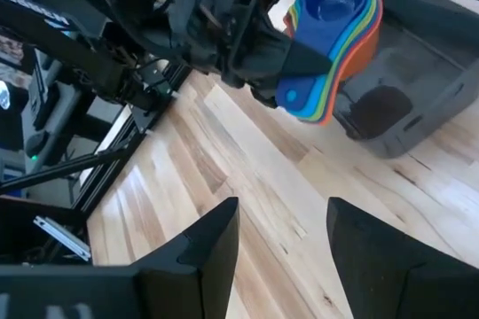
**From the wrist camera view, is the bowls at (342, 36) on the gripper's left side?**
No.

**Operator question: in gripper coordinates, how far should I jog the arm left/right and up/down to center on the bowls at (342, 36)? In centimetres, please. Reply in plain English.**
The sideways and vertical offset from the gripper's axis to the bowls at (342, 36) is 5.9cm right and 7.0cm up.

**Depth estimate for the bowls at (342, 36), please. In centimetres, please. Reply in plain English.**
The bowls at (342, 36) lie at roughly 23.4cm from the camera.

